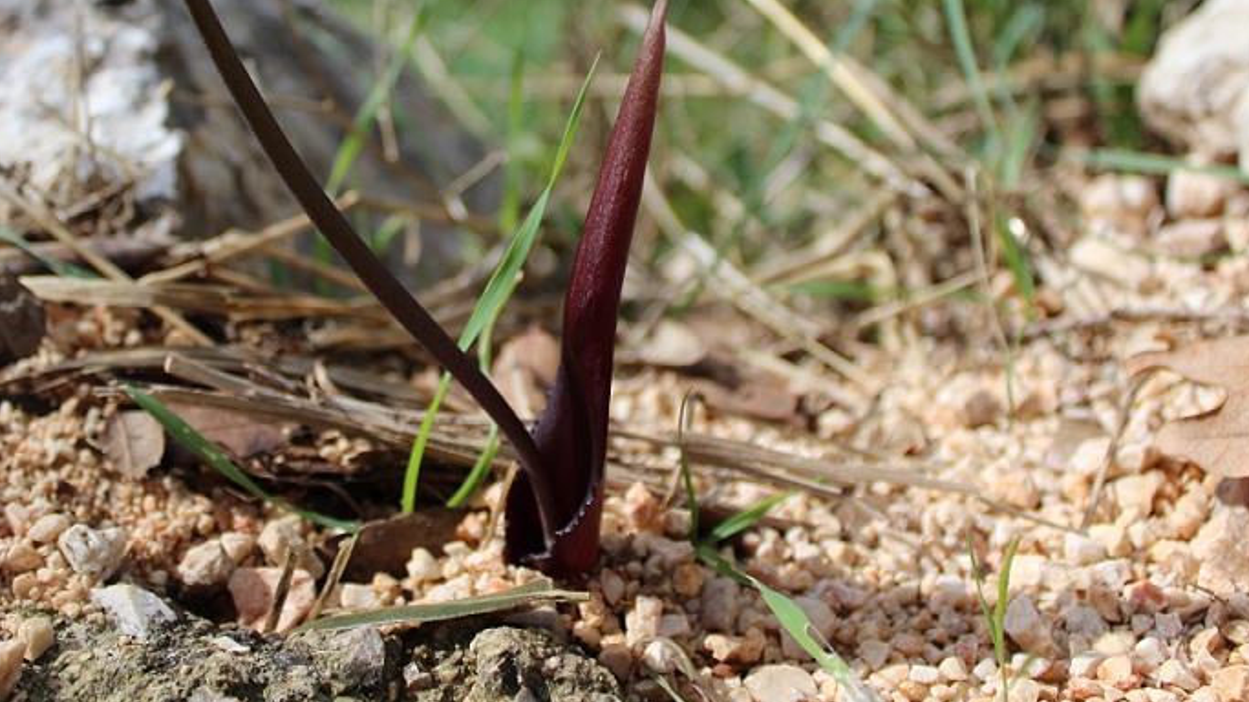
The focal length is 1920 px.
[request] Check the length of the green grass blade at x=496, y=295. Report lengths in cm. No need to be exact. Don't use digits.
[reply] eight centimetres
